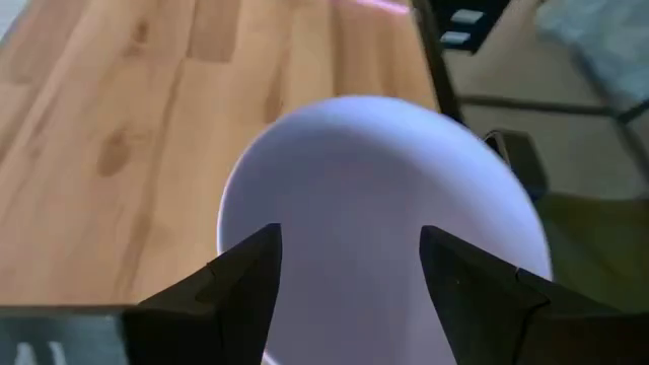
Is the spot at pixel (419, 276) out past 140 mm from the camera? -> yes
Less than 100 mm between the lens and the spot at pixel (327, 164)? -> no
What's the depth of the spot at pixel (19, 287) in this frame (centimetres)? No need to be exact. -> 18 cm from the camera.
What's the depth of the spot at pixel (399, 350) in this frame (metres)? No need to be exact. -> It's about 0.19 m away.
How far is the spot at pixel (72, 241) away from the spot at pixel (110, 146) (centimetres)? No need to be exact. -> ~7 cm
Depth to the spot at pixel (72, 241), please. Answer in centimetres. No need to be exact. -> Roughly 19 cm.
